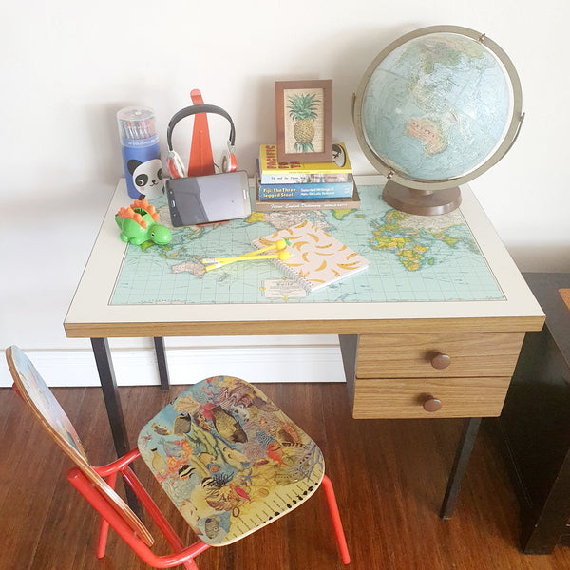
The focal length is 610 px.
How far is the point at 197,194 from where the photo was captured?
138 centimetres

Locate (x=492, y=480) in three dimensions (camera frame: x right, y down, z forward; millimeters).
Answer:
(592, 556, 1729)

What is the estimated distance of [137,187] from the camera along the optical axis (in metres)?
1.45

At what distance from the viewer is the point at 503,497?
66.4 inches

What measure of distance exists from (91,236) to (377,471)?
3.49 feet

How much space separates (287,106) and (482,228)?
0.53m

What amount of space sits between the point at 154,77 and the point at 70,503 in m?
1.16

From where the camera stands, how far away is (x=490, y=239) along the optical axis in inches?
53.2

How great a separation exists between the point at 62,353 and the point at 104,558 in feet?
2.22

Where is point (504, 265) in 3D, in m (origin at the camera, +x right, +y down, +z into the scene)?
(0.46, -0.04, 1.27)

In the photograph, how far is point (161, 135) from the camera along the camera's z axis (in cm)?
156

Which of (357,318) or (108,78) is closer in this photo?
(357,318)

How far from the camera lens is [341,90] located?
1492 mm

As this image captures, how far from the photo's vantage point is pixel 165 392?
6.59ft

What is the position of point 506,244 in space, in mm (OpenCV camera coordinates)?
(648, -118, 1771)

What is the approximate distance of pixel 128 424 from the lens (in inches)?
74.9

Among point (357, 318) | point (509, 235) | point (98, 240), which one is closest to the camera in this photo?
point (357, 318)

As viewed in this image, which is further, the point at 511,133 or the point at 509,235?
the point at 509,235

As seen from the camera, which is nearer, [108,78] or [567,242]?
[108,78]

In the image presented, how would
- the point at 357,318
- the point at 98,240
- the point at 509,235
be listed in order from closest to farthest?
the point at 357,318, the point at 98,240, the point at 509,235

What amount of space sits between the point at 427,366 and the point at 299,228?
414mm

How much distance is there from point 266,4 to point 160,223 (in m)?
0.55

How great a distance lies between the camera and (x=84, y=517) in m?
1.65
